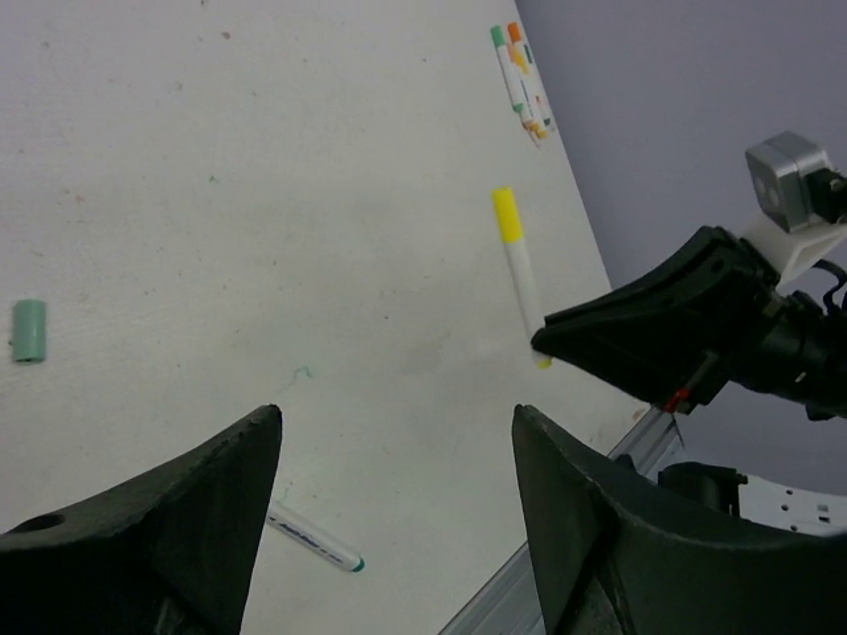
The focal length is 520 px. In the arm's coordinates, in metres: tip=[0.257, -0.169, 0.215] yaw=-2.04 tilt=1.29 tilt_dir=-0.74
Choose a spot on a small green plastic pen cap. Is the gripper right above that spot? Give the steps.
Small green plastic pen cap: at (31, 311)
Going straight down, the gripper lands at: (163, 453)
Error right in the picture ≈ -0.076 m
Error up in the picture ≈ 0.064 m
Picture right, in the arm's axes = (cos(yaw), sin(yaw)) = (cos(-2.04), sin(-2.04)) = (-0.452, -0.892)
Picture up, in the arm's axes = (-sin(yaw), cos(yaw)) = (0.892, -0.452)
Move = error right × picture right + error up × picture up = -0.076 × (-0.452, -0.892) + 0.064 × (0.892, -0.452) = (0.091, 0.039) m
Goal = tip + move = (0.257, -0.169) + (0.091, 0.039) = (0.348, -0.130) m
Length of the move = √(0.091² + 0.039²) = 0.099 m
Lined up (within 0.02 m)? 0.099 ≥ 0.02, so no
